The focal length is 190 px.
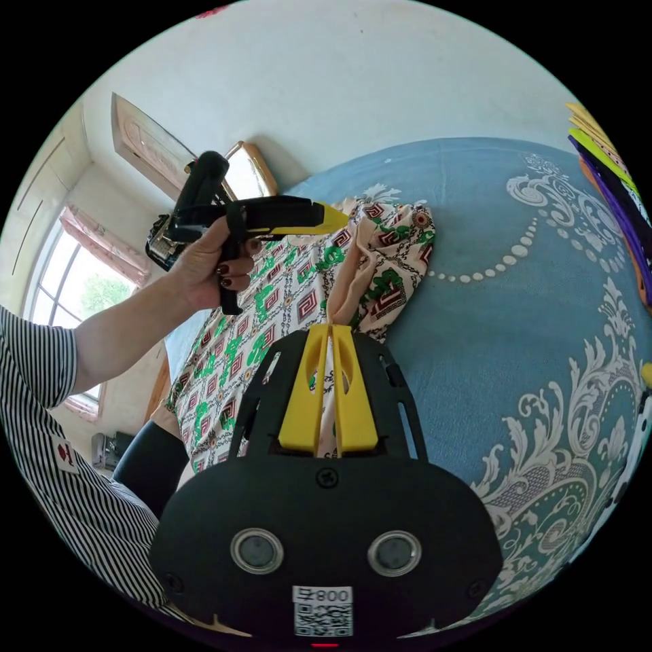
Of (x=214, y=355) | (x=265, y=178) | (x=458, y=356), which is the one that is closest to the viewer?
(x=458, y=356)

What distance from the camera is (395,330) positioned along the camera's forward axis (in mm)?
236

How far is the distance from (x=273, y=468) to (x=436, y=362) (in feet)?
0.65

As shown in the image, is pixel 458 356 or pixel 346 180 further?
pixel 346 180

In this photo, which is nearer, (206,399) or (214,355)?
(206,399)

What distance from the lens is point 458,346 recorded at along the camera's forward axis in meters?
0.18

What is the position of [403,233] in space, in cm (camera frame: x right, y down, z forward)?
(12.9, -16.8, 28.2)

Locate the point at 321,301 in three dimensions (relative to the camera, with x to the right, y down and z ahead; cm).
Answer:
(-1.1, -5.7, 33.9)

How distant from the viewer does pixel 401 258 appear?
0.27 meters

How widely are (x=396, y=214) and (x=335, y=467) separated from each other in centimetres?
41.1

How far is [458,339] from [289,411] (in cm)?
20.1

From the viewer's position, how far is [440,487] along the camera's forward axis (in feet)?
0.13

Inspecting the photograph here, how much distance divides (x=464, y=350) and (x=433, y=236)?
7.59 inches

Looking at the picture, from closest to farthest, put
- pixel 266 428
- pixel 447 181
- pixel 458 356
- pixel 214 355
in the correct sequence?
pixel 266 428 < pixel 458 356 < pixel 447 181 < pixel 214 355

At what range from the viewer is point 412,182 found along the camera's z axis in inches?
14.03

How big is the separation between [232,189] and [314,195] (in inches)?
38.25

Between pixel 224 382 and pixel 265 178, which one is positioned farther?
pixel 265 178

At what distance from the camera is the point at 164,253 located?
2.12 metres

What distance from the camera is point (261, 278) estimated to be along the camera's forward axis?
53.6cm

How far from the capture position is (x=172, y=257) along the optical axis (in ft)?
7.49

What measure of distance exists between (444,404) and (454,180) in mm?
459

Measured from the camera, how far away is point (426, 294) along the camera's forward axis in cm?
23.2

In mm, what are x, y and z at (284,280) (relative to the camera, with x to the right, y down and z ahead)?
(-105, -129, 452)
